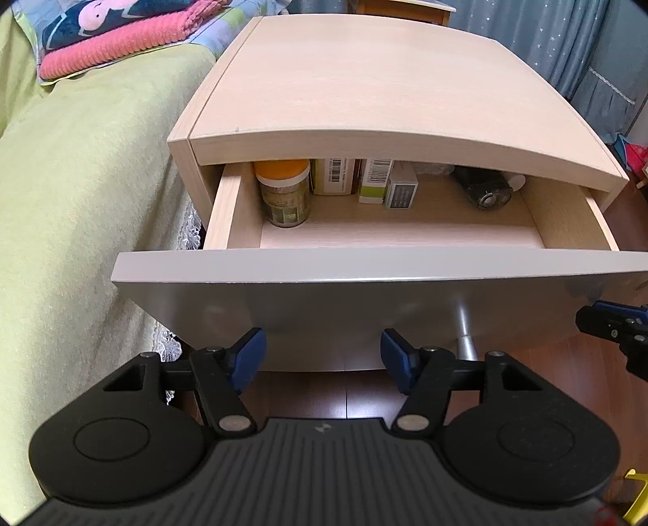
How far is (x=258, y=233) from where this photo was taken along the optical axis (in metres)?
0.256

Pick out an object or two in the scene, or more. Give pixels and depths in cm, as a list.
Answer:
- green-covered bed (81, 194): 24.2 cm
- orange-capped jar (285, 192): 23.8 cm
- drawer (364, 279): 10.9 cm

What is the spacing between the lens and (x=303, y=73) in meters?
0.211

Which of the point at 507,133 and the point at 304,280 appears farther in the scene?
the point at 507,133

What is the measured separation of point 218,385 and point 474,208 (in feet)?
1.012

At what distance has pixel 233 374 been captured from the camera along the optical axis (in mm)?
98

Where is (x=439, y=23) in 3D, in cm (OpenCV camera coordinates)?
(42.6, -90.0, 79.9)

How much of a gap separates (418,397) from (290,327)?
85 mm

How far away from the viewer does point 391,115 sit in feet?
0.595

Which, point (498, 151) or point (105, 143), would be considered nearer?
point (498, 151)

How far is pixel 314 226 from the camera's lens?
279mm

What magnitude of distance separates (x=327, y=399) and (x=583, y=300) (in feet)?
1.527

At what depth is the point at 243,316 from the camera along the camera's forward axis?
0.134m

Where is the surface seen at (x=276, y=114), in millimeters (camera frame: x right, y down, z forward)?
(-32, -99, 179)

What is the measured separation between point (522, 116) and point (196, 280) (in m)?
0.274

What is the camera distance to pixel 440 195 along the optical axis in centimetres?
30.5

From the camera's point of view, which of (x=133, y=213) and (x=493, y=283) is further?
(x=133, y=213)

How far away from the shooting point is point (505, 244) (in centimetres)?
27.7
